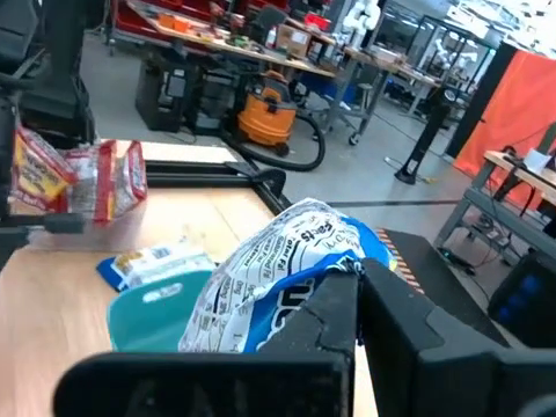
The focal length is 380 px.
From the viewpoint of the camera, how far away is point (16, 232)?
14.63 inches

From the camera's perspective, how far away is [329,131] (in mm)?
4280

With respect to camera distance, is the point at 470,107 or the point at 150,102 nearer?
the point at 150,102

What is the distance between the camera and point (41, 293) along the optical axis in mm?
461

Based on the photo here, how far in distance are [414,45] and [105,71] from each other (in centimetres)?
362.8

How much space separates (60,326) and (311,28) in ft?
13.12

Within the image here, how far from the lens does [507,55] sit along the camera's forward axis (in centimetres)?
402.9

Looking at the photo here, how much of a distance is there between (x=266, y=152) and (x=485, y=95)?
2.92 meters

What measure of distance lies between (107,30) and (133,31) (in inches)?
13.00

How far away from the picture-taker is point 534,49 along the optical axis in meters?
4.09

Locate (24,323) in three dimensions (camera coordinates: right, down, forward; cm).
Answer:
(-26.9, 12.3, 42.5)

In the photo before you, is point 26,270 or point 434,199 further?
point 434,199

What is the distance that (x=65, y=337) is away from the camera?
42.6 centimetres

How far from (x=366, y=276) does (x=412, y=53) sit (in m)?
5.36

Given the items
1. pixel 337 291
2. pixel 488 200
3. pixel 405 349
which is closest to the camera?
pixel 405 349

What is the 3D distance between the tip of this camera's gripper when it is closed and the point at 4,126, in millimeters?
390

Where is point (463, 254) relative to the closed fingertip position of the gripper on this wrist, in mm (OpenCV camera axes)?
(1430, 338, 2661)

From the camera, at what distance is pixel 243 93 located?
125.44 inches

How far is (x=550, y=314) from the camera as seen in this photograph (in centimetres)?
201.3

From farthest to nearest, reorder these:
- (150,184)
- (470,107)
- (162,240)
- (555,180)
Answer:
(470,107)
(555,180)
(150,184)
(162,240)

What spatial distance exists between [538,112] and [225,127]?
3.37 metres

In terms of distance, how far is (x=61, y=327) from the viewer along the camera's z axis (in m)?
0.43

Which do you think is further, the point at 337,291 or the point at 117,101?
the point at 117,101

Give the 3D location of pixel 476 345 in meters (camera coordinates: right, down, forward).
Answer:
(0.031, 0.021, 0.055)

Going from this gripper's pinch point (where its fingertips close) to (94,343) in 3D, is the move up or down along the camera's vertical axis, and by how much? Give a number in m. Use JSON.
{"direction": "down", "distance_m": 0.130}

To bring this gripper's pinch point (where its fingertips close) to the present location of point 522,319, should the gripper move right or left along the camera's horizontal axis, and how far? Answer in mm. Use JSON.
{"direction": "right", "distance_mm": 1492}

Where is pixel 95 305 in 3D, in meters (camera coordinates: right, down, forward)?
(-0.218, 0.117, 0.471)
